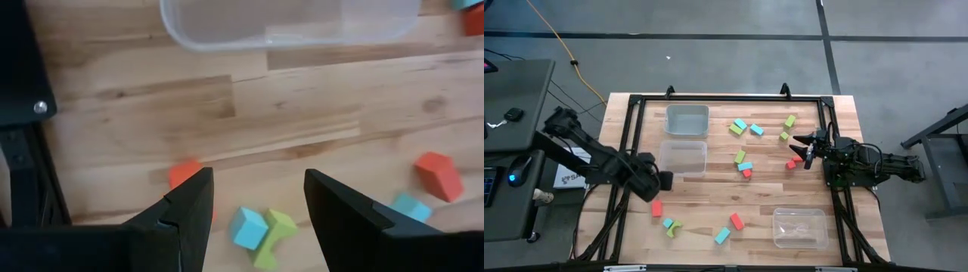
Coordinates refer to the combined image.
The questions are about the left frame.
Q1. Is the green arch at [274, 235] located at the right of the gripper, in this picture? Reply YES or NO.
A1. YES

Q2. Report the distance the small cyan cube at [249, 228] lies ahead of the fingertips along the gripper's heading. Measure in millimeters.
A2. Counting only the direction the gripper points, the small cyan cube at [249, 228] is ahead of the jaw tips by 121mm.

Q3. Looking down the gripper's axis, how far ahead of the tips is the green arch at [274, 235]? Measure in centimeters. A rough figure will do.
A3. Along where the gripper points, the separation between its tips and the green arch at [274, 235] is 12cm.

